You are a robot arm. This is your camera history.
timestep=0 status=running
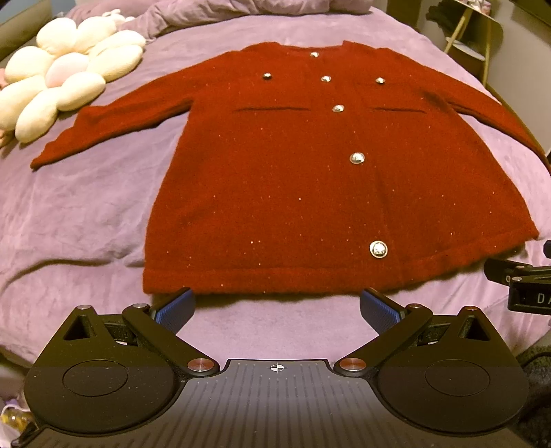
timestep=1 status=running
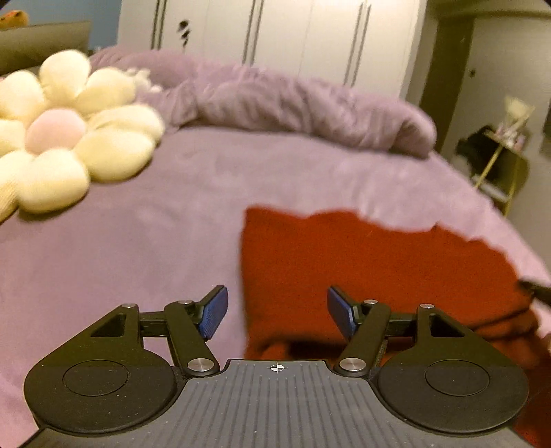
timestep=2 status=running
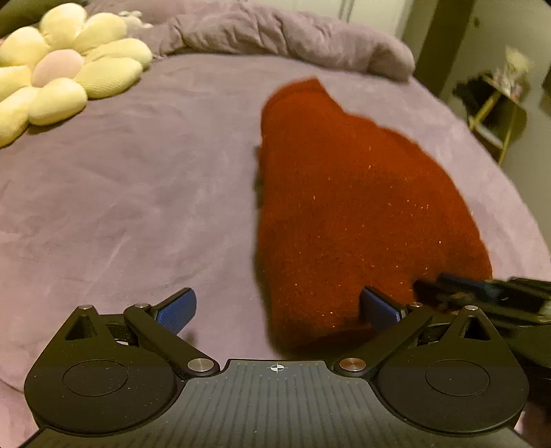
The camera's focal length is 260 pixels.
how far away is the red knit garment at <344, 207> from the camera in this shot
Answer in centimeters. 17.8cm
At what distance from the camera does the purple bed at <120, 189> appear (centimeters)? 26.2cm
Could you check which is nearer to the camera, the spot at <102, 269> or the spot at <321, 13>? the spot at <102, 269>
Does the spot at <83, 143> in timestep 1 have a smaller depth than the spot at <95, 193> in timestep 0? no
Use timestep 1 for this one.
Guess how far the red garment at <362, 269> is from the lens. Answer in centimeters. 30.0cm
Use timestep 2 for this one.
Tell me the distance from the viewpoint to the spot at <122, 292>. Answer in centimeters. 18.5cm
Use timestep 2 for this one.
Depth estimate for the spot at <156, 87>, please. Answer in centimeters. 47.3cm
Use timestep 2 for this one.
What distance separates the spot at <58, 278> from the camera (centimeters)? 17.5cm
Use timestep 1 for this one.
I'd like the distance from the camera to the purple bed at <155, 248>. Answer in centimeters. 30.1cm
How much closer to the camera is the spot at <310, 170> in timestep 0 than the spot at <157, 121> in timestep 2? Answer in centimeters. 8.5cm
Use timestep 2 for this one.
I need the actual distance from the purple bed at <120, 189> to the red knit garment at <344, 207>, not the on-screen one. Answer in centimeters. 24.8cm
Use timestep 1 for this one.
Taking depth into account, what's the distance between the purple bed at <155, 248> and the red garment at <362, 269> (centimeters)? 25.8cm
